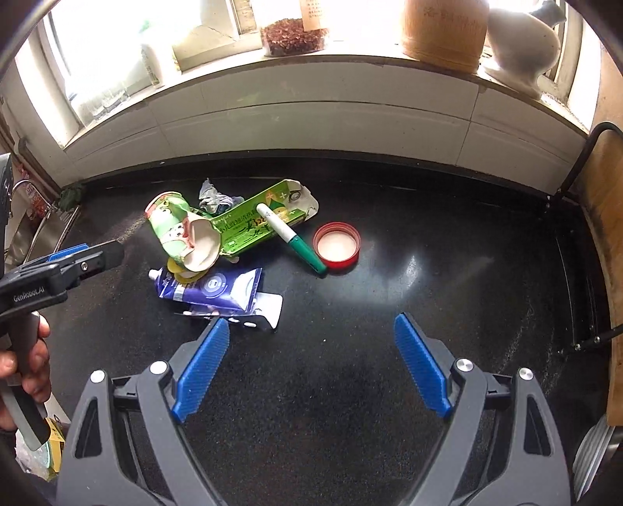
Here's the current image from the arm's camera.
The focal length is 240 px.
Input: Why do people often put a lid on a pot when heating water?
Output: A lid keeps heat in, so the water boils sooner.
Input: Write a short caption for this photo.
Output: A gripper reaches toward a small pile of litter on a kitchen counter.
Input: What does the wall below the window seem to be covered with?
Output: Pale ceramic tiles
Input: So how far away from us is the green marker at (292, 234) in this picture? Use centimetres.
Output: 24.7 cm
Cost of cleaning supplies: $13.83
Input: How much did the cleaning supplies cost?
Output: The cleaning supplies cost $13.83.
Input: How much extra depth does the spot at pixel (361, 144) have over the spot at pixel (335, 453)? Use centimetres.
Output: 11.4 cm
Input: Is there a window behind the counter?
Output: Yes, there is a bright window behind the counter.
